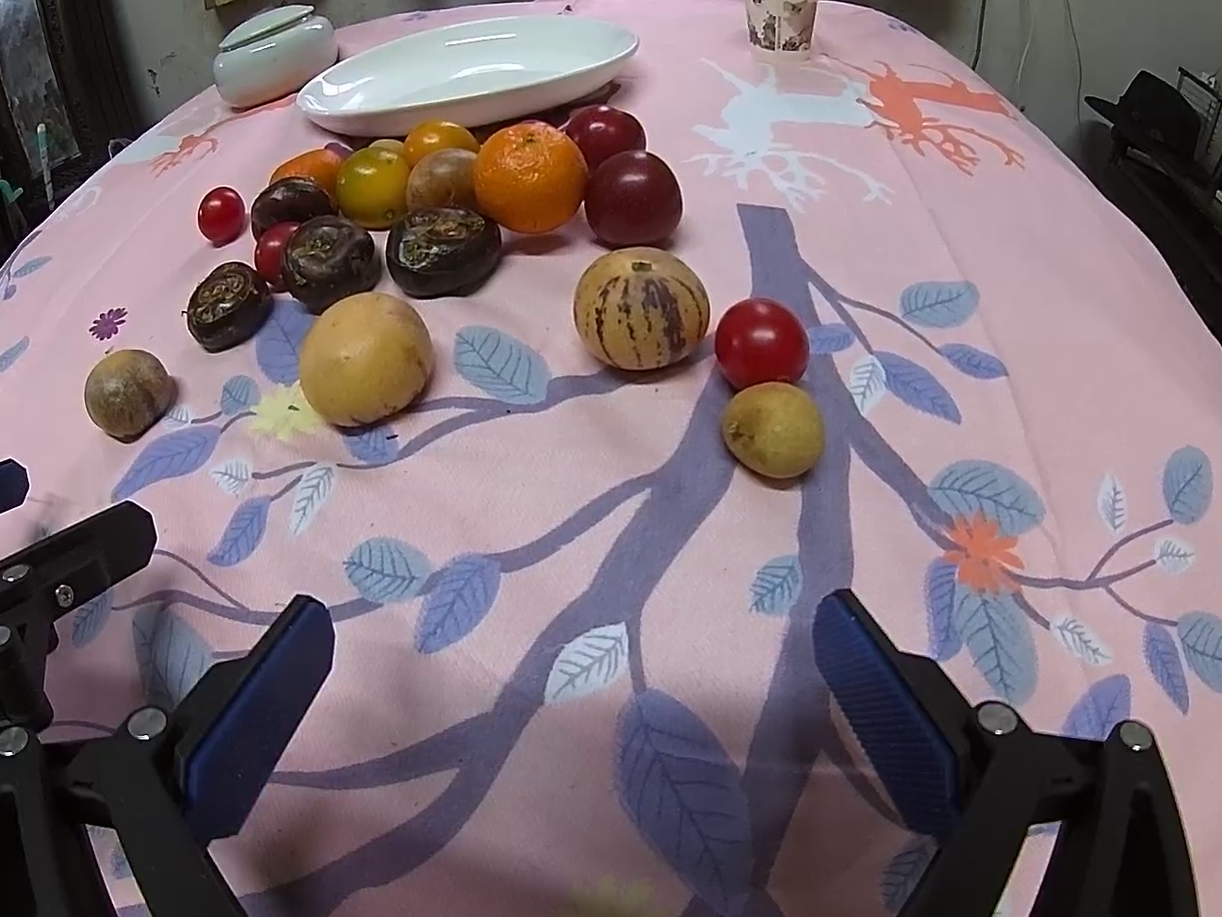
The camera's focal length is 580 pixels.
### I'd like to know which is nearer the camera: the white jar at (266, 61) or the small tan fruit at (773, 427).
The nearer to the camera, of the white jar at (266, 61) and the small tan fruit at (773, 427), is the small tan fruit.

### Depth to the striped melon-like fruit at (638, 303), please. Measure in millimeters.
The z-distance from the camera to the striped melon-like fruit at (638, 303) is 163 mm.

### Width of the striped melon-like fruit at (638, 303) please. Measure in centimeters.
To grasp the striped melon-like fruit at (638, 303), the gripper must open about 4.1 cm.

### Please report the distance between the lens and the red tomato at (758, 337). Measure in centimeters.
The camera is separated from the red tomato at (758, 337) by 16.5 cm.

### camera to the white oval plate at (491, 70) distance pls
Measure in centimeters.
The white oval plate at (491, 70) appears at a camera distance of 40.0 cm.

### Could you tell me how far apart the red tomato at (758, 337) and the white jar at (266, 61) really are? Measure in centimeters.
The distance separating the red tomato at (758, 337) and the white jar at (266, 61) is roughly 55.7 cm.

